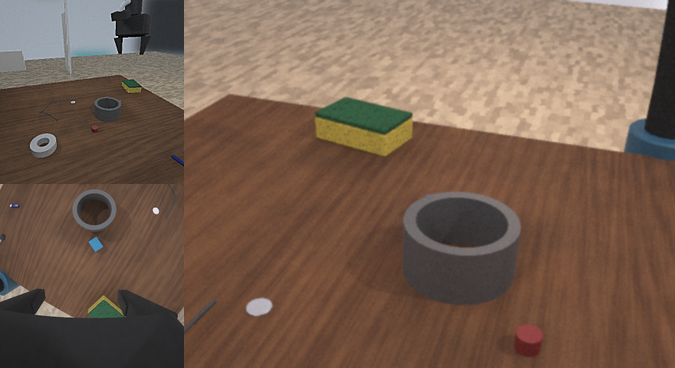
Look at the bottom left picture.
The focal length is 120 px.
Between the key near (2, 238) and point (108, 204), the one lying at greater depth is the key near (2, 238).
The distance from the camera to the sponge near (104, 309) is 31.6 cm.
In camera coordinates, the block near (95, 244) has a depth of 28.8 cm.
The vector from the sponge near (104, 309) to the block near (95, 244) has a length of 17.0 cm.
